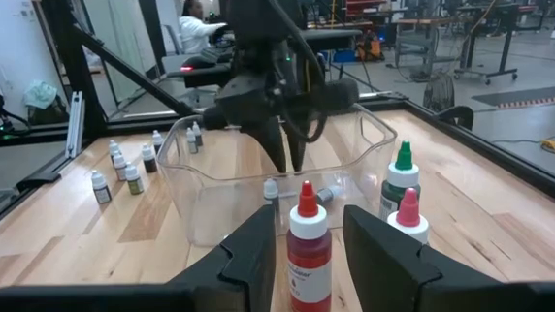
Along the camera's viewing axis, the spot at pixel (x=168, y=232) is 37.9 centimetres out.
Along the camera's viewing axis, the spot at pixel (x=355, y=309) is 26.6 centimetres out.
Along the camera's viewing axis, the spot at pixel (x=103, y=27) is 359.6 centimetres out.
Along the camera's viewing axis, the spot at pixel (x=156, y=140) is 59.4 centimetres out.
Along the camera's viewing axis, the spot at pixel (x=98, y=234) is 38.5 centimetres out.
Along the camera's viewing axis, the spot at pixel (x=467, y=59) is 302.0 centimetres out.
